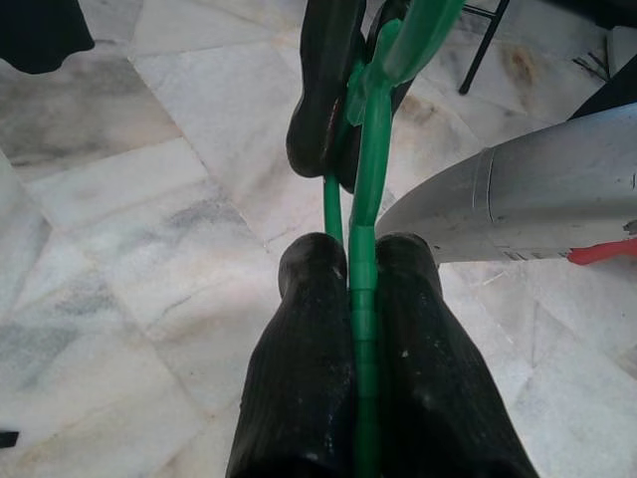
Q: From where the camera is, is the green bar @ (364, 330) the more distant one compared to the surface at (585, 281)? Write 1 for yes and 0 for no.
A: 0
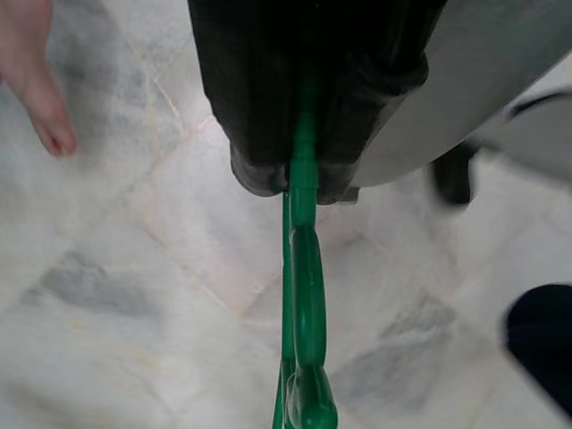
Q: From where the camera is, is the surface at (308, 348) the more distant one compared to the surface at (213, 384)? Write 1 for yes and 0 for no.
A: 0
